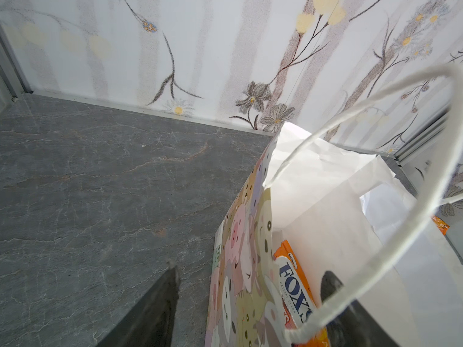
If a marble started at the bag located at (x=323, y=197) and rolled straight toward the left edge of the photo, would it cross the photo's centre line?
Yes
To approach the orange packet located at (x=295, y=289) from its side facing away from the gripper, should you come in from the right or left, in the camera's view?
Right
